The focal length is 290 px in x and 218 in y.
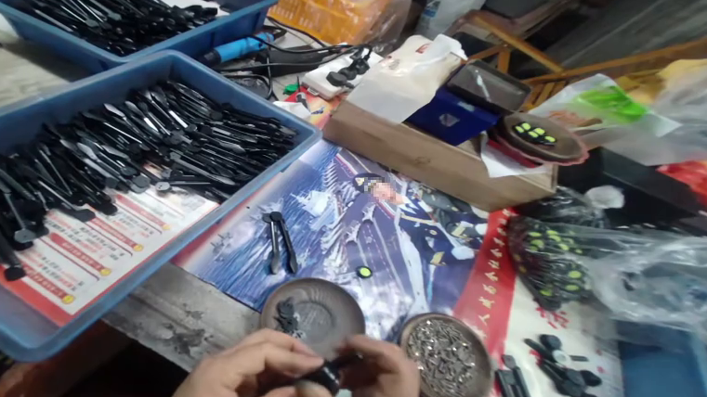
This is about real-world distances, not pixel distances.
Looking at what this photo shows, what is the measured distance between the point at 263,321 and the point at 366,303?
13.6 centimetres

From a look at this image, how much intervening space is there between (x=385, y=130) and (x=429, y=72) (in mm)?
109

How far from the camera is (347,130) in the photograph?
49.9 centimetres

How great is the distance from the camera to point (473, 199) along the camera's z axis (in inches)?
22.56

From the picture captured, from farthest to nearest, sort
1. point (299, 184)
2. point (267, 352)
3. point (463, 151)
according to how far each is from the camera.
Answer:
point (463, 151) → point (299, 184) → point (267, 352)

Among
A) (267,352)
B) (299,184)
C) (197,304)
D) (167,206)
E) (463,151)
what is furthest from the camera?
(463,151)

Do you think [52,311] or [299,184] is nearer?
[52,311]

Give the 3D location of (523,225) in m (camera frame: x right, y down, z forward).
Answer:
(0.245, 0.055, 0.567)

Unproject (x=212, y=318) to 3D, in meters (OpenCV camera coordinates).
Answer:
(-0.145, 0.171, 0.281)

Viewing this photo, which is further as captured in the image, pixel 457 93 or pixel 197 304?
pixel 457 93

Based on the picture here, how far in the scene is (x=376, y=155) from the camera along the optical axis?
53.6 centimetres

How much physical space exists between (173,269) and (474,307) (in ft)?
1.312

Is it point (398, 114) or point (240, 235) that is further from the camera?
point (398, 114)

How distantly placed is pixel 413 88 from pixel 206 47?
37.5cm

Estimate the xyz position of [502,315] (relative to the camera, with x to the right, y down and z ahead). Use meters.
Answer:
(0.186, 0.210, 0.483)

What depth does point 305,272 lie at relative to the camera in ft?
1.198

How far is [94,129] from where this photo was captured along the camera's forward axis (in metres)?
0.292

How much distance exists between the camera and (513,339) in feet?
1.541

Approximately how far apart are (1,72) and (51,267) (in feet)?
1.366

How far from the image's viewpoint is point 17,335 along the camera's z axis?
0.482 feet

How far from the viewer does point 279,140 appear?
16.10 inches

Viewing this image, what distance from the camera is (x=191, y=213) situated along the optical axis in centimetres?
32.7

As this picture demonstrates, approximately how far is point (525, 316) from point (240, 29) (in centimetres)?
79.0
